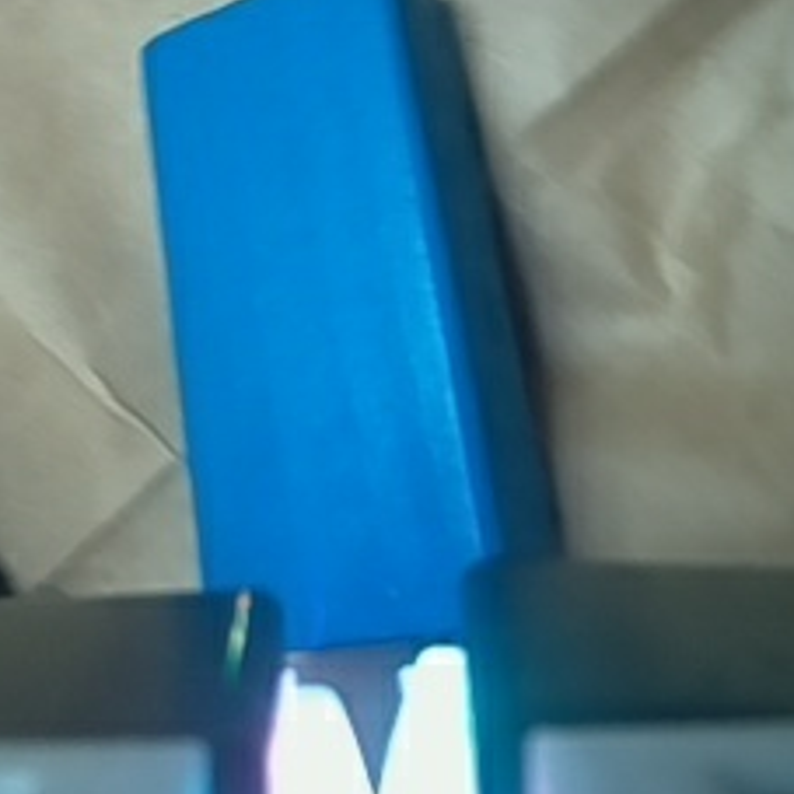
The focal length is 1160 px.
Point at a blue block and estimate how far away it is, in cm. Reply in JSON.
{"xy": [355, 383], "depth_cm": 10.3}
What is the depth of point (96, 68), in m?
0.133
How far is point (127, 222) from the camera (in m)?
0.129
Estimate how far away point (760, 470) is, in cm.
10.7
